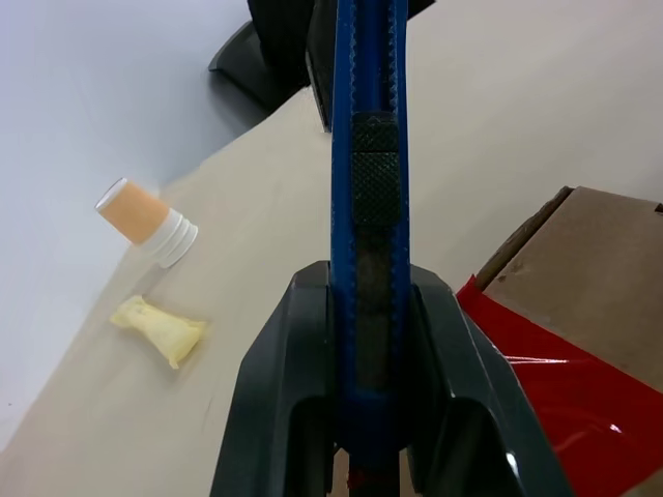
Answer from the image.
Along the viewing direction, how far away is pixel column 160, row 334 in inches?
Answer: 15.4 in
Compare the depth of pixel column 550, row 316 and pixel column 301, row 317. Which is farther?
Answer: pixel column 550, row 316
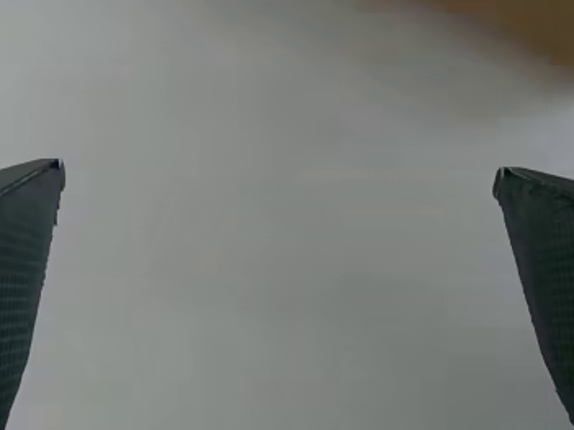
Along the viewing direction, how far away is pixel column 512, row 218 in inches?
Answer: 4.0 in
